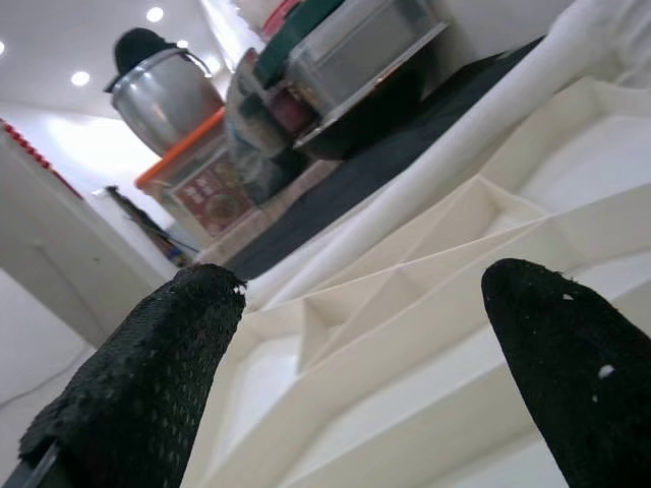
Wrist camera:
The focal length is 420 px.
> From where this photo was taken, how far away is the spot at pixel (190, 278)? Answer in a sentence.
In camera coordinates, the spot at pixel (190, 278) has a depth of 3.4 inches.
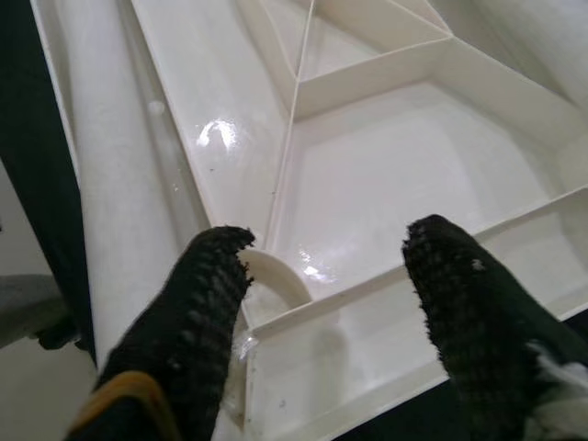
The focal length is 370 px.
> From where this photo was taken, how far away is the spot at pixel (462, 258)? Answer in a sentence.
In camera coordinates, the spot at pixel (462, 258) has a depth of 3.0 inches.
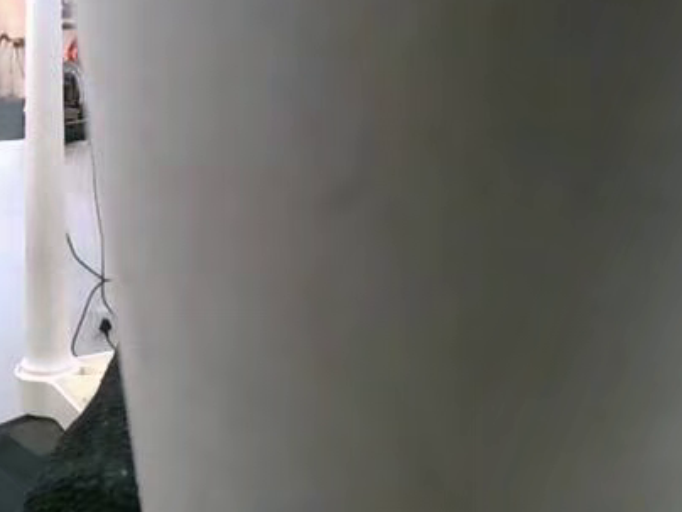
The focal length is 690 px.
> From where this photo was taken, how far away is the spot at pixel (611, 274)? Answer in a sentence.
In camera coordinates, the spot at pixel (611, 274) has a depth of 2.0 inches.
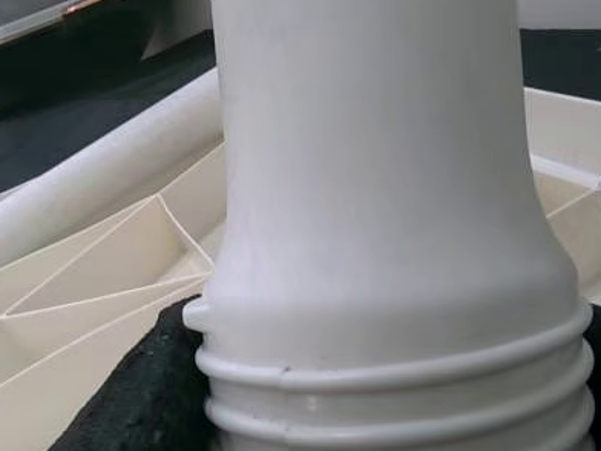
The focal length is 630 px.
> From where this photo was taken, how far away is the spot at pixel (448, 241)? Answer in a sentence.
In camera coordinates, the spot at pixel (448, 241) has a depth of 2.5 inches.
